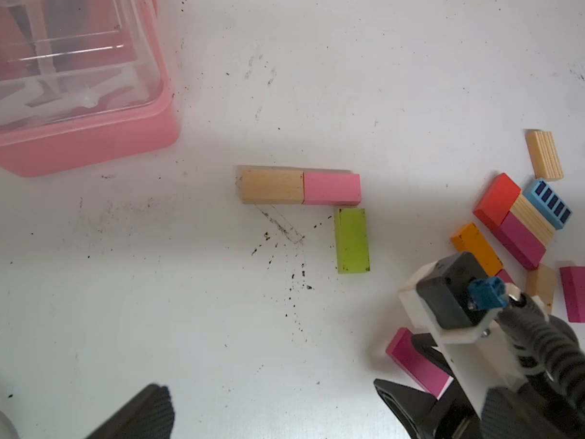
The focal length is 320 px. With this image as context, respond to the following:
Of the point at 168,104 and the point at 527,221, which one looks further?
the point at 527,221

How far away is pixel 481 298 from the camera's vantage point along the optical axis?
0.171 meters

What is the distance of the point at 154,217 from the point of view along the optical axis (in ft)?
1.023

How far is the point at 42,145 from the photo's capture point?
265 millimetres

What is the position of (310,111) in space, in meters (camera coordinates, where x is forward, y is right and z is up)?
(0.356, 0.021, 0.111)

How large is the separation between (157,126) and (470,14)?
0.434m

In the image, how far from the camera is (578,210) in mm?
373

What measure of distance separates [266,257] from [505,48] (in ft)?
1.397

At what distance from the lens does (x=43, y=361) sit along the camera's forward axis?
0.908 ft

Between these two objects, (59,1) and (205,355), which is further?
(205,355)

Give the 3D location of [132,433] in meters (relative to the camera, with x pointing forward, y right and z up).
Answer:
(0.082, -0.038, -0.048)

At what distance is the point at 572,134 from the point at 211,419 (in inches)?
21.11

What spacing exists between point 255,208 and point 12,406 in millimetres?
230

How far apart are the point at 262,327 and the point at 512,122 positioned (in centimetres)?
38.9

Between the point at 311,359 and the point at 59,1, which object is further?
the point at 311,359

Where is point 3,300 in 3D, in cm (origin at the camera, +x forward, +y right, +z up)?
(28.4, -22.6, -6.0)

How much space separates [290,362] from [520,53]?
48.8 cm

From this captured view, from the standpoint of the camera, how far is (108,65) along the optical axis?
229 millimetres

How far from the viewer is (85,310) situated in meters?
0.288

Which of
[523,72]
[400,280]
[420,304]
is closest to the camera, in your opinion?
[420,304]

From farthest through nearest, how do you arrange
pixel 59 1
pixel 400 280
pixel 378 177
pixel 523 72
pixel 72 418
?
1. pixel 523 72
2. pixel 378 177
3. pixel 400 280
4. pixel 72 418
5. pixel 59 1

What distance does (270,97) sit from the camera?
35.4cm

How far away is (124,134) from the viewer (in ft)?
0.925
